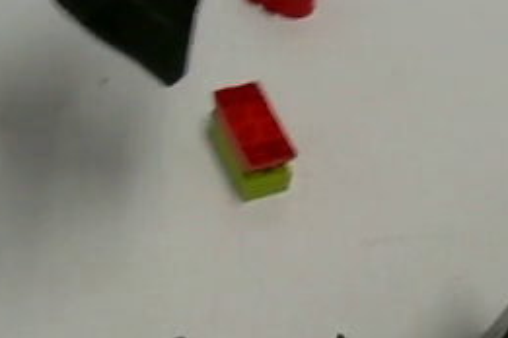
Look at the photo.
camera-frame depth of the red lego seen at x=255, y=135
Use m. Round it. 0.47 meters.
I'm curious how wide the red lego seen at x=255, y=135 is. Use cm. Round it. 3 centimeters.
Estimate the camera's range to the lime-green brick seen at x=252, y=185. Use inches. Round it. 19 inches.
